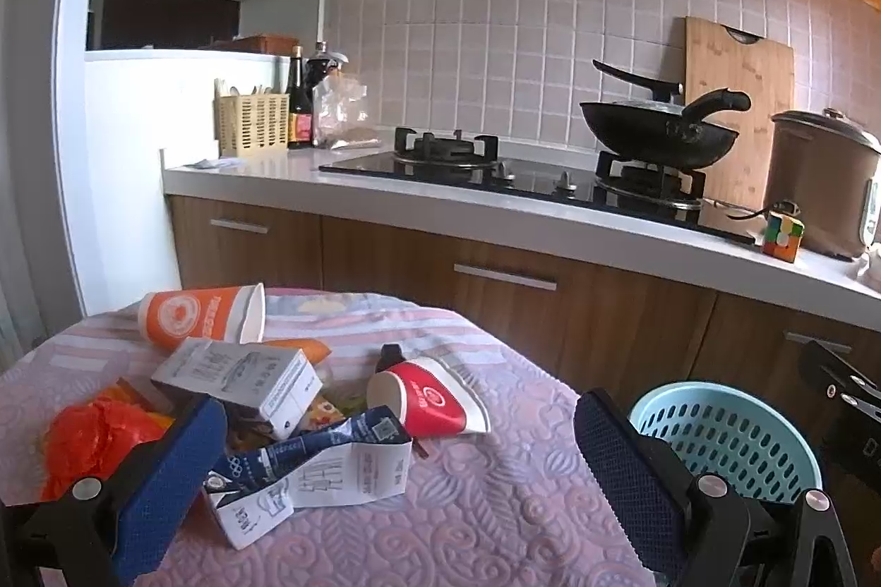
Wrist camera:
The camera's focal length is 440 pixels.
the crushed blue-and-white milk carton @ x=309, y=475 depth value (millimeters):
238
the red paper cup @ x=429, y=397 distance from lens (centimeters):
31.2
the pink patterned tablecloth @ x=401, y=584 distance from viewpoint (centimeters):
20.4
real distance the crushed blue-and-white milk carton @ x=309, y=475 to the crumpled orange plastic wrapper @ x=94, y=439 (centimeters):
13.3
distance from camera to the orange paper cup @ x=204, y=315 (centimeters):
36.4
